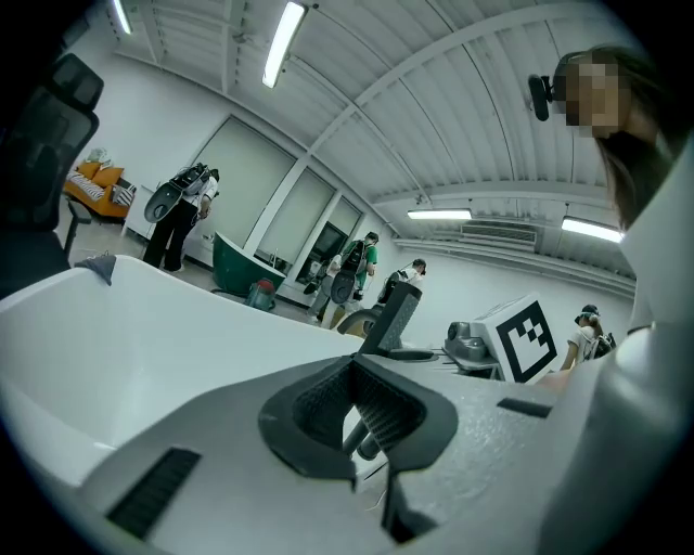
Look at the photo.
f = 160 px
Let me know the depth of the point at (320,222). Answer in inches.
approximately 124.1in
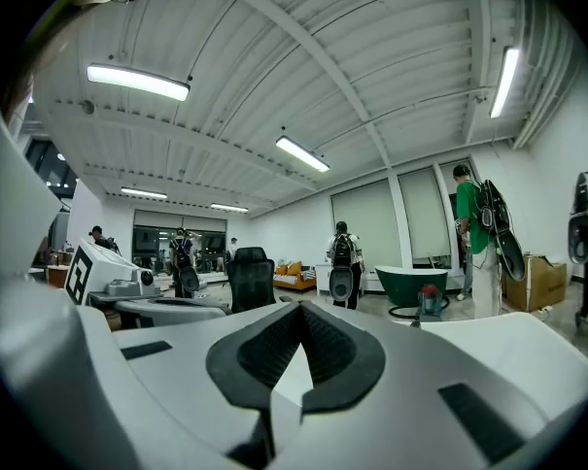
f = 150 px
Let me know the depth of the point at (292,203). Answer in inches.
approximately 186.0in
